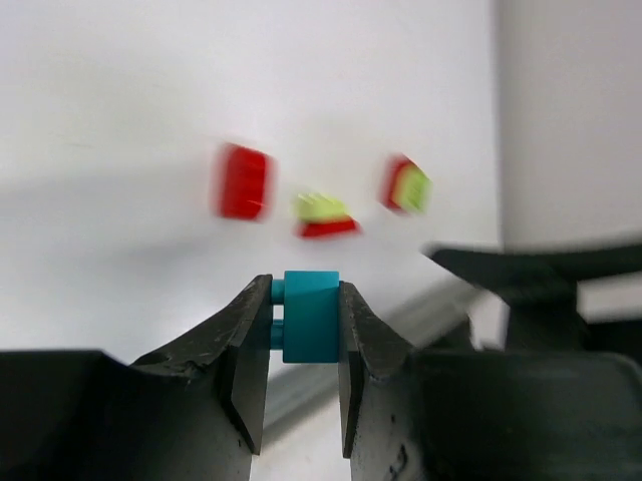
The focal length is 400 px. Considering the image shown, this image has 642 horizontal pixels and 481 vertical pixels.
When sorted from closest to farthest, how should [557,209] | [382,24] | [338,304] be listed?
1. [338,304]
2. [382,24]
3. [557,209]

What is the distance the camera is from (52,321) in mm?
270

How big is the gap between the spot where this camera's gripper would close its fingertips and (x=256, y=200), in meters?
0.20

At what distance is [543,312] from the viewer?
0.807 feet

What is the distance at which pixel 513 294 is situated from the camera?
254 millimetres

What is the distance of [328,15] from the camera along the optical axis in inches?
16.46

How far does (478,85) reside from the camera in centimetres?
64.6

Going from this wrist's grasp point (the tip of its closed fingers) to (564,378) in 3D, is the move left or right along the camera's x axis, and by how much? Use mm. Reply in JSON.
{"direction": "right", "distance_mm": 26}

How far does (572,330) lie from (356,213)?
27.8cm

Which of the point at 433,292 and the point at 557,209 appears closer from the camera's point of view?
the point at 433,292

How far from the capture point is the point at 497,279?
24.5 cm

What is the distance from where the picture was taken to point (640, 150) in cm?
60.1

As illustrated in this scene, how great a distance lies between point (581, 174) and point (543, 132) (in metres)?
0.10

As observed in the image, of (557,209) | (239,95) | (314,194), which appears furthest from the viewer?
(557,209)

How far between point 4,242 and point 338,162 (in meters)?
0.31

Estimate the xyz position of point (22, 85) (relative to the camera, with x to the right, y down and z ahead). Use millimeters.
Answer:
(-192, -102, 250)

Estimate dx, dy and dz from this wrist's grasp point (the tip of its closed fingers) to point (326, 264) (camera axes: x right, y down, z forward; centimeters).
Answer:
(1.2, 0.6, 29.2)

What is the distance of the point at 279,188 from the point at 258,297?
281mm

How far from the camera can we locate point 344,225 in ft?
1.36

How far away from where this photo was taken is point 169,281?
0.32 m

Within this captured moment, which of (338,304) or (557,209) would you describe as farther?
(557,209)

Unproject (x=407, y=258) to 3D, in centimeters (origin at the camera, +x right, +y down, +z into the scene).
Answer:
(12.0, 1.9, 54.4)

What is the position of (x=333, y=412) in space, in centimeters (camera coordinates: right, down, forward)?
(1.5, 19.6, 45.7)

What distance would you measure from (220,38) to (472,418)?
37.6 cm

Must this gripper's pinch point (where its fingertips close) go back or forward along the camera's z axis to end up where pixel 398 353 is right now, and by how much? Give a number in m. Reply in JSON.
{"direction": "back", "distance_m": 0.071}

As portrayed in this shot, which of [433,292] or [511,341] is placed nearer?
[511,341]

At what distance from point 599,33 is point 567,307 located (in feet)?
1.95
